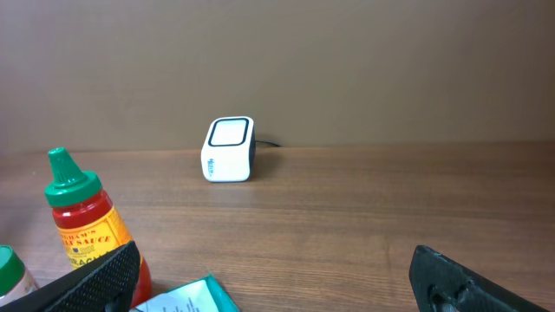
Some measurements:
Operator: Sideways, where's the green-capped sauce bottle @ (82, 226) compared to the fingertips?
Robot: Looks like 162 mm left.
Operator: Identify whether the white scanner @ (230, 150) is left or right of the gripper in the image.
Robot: Left, that's it.
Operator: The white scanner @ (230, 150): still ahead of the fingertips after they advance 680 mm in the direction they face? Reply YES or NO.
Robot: NO.
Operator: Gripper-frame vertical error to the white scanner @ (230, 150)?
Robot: Move the gripper 131 mm down.
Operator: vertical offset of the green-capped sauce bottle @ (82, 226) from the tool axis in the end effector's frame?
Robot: It's 81 mm down in the gripper's frame.
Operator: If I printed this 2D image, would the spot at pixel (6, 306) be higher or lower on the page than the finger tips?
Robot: In the 2D image, the spot at pixel (6, 306) appears lower than the finger tips.
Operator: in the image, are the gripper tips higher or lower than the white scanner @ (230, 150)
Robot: In the image, the gripper tips appear lower than the white scanner @ (230, 150).
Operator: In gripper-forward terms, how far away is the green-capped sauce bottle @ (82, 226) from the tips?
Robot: Roughly 115 mm.
